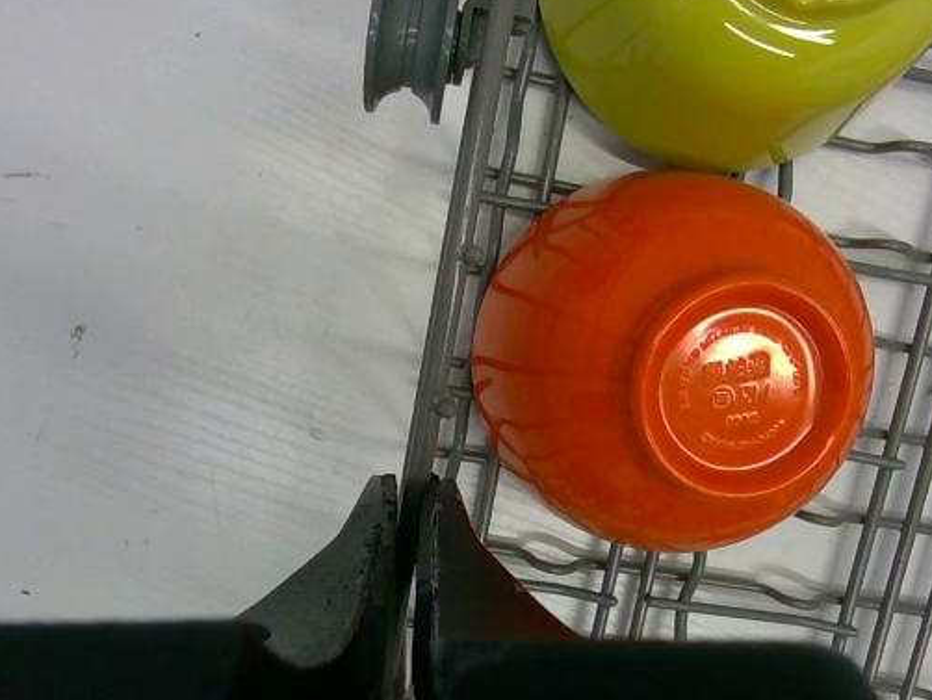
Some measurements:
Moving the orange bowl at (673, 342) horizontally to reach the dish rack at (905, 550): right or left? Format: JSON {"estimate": "right"}
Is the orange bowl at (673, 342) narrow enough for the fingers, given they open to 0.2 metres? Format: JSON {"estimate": true}
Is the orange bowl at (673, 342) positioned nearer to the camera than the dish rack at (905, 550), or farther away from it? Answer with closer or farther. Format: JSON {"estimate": "closer"}
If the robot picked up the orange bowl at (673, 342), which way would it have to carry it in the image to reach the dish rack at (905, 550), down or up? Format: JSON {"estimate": "down"}
